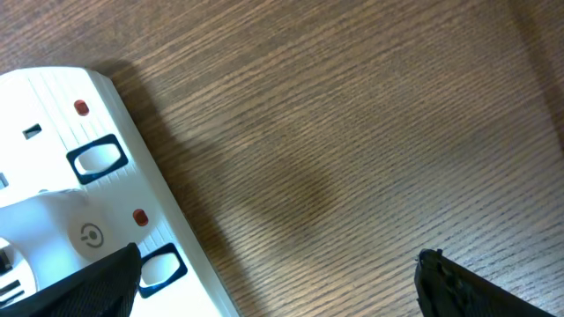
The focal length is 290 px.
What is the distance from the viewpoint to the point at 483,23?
135 millimetres

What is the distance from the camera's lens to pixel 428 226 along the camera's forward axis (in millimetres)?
137

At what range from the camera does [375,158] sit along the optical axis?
13.8 cm

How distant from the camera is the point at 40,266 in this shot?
87 mm

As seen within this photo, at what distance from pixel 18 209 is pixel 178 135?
0.069m

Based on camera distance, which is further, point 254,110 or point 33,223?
point 254,110

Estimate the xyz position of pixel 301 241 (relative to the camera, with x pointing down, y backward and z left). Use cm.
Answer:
(4.1, -14.0, -1.1)

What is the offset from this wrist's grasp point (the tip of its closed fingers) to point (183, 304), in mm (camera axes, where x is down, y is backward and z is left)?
(29, -29, 41)

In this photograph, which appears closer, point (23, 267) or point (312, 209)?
point (23, 267)

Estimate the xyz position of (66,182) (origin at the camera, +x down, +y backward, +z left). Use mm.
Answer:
(11, -120, 90)

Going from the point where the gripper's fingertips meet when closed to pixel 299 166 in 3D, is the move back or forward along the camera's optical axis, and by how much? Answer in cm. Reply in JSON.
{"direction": "forward", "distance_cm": 4.6}

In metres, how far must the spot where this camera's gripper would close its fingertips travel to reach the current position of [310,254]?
0.049

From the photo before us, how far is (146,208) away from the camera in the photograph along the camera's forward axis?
124mm

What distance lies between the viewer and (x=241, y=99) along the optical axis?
142 mm

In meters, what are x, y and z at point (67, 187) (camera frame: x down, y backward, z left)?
(0.013, -0.120, 0.090)

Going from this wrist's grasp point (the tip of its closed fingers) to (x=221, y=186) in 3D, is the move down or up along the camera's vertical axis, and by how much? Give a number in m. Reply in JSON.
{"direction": "up", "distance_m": 0.021}

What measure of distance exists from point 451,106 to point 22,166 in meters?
0.195

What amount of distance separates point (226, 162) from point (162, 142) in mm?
34

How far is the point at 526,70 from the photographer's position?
134mm

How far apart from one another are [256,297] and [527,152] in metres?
0.148

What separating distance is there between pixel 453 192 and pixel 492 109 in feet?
0.142

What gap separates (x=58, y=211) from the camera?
9.4 cm

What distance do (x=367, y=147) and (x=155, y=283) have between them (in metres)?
0.114

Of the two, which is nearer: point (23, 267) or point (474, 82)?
point (23, 267)

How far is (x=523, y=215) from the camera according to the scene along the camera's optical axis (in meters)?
0.134
